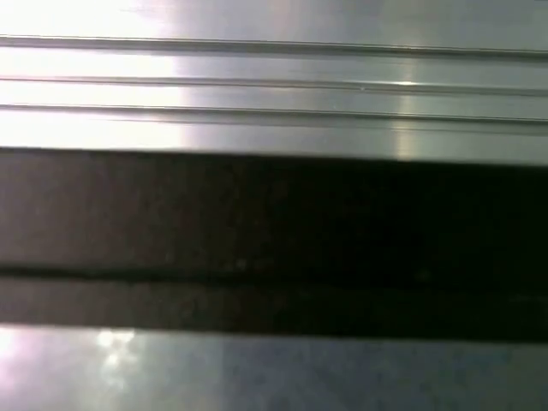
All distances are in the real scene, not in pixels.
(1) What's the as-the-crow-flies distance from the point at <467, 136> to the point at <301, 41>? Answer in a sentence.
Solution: I'd say 10.9 centimetres.
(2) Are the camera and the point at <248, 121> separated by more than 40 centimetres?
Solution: no
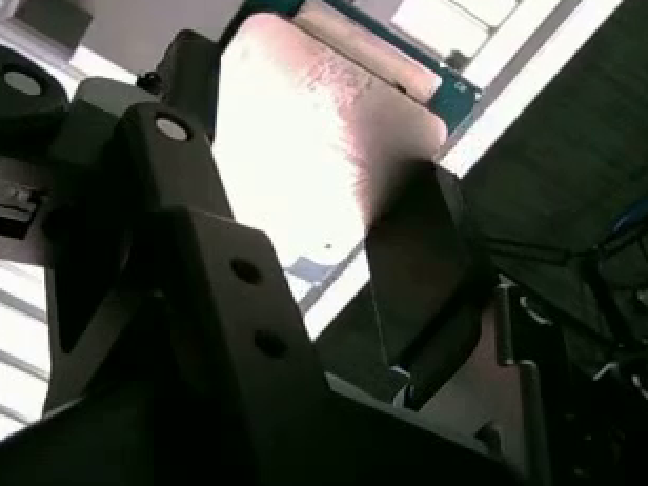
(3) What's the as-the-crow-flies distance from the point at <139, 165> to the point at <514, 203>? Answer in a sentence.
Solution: I'd say 136.0 centimetres.
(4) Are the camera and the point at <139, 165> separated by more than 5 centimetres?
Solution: yes
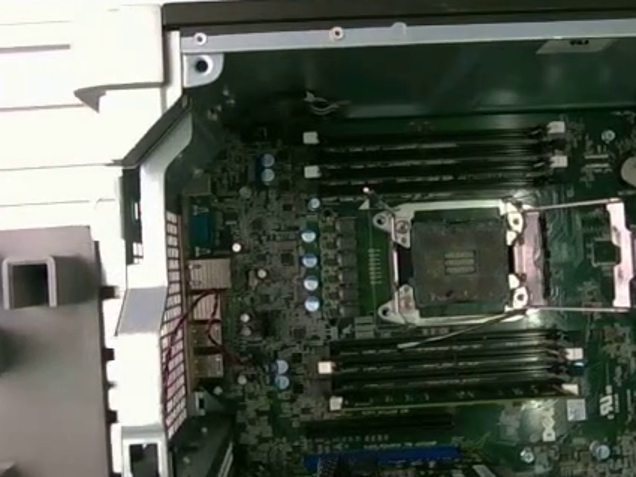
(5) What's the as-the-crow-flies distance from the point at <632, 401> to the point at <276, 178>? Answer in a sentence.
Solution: I'd say 26.0 centimetres.
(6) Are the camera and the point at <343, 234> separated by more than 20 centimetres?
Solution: yes
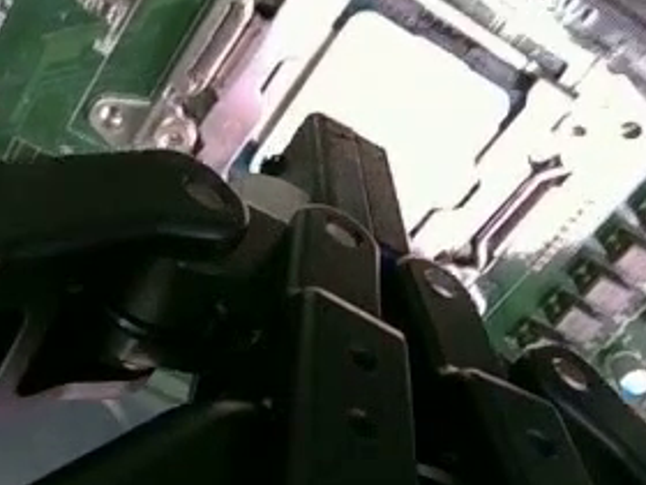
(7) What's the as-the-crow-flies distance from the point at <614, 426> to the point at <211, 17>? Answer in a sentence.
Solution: I'd say 10.7 centimetres.
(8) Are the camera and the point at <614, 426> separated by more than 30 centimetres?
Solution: no
